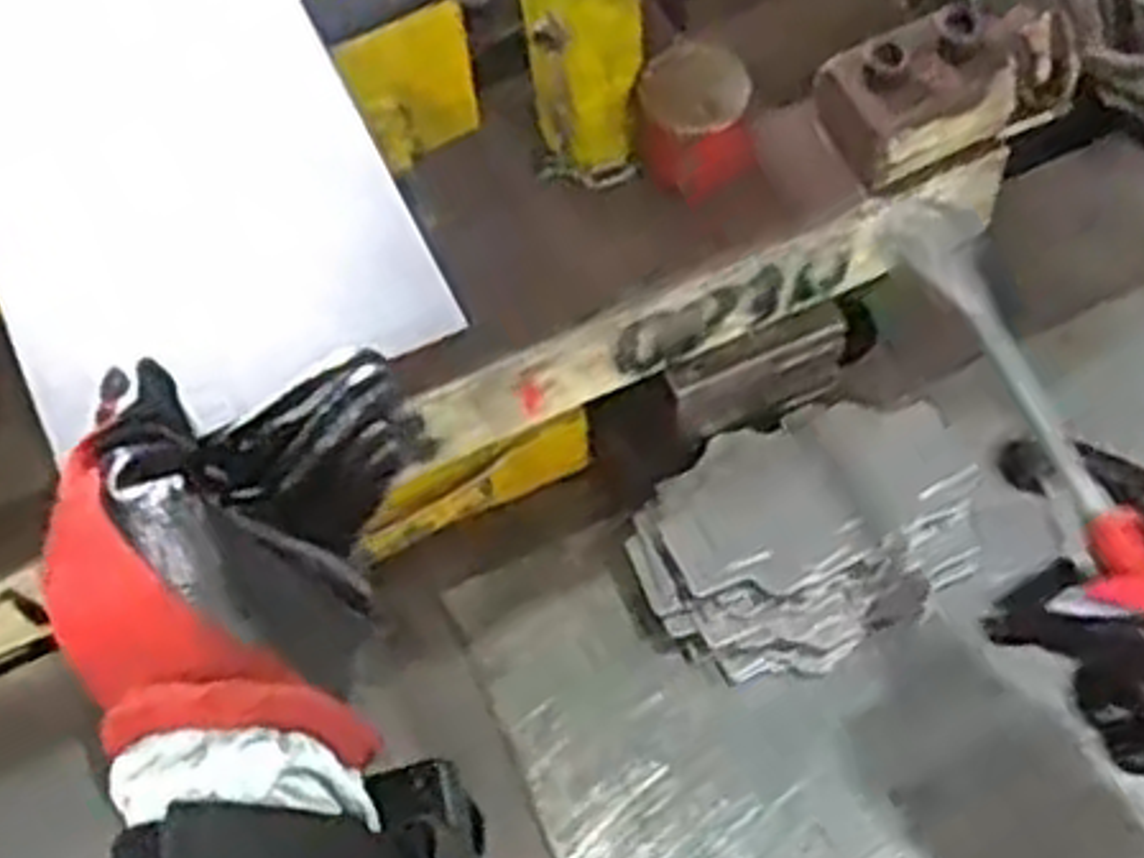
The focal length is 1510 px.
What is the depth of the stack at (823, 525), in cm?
61.5
